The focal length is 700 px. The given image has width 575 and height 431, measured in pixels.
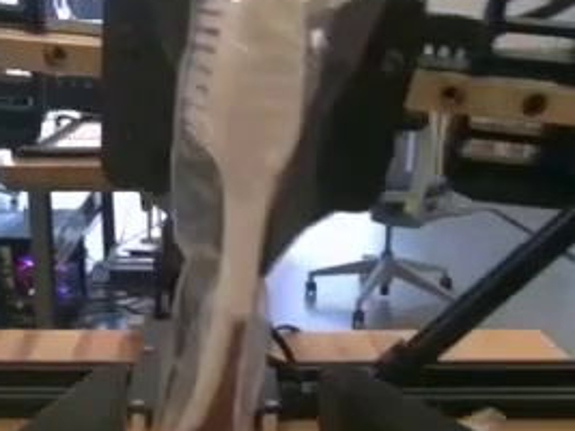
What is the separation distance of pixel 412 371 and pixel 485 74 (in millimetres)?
431

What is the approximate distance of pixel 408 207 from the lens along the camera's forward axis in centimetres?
281.1

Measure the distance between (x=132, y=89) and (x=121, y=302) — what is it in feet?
7.91

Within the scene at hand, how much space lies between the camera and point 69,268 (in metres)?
2.38

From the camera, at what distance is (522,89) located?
190 mm

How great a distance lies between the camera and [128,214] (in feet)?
9.80

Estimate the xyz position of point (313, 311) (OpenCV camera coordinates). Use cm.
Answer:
(9.6, 39.3, 288.8)

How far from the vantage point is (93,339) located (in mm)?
691

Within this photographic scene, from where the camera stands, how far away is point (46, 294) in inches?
72.64

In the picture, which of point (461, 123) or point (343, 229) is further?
point (343, 229)

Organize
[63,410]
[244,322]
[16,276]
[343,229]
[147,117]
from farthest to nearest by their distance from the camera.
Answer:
[343,229] → [16,276] → [147,117] → [244,322] → [63,410]

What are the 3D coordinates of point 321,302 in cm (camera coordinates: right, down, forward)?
(13.4, 36.8, 298.0)

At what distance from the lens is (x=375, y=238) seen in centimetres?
347.3

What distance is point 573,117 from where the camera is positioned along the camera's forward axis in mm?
195

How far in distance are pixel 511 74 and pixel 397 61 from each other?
3.9cm

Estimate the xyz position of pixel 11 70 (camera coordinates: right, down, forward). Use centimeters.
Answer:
(-7.2, -3.8, 17.5)

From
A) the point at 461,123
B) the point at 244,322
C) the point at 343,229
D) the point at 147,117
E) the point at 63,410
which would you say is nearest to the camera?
the point at 63,410

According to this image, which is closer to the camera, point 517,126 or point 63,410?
point 63,410

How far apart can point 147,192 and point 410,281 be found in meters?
2.91

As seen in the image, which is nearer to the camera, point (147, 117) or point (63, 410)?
point (63, 410)

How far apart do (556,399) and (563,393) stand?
0.01 meters

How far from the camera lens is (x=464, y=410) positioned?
0.59 metres

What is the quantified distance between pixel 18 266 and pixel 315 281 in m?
1.39
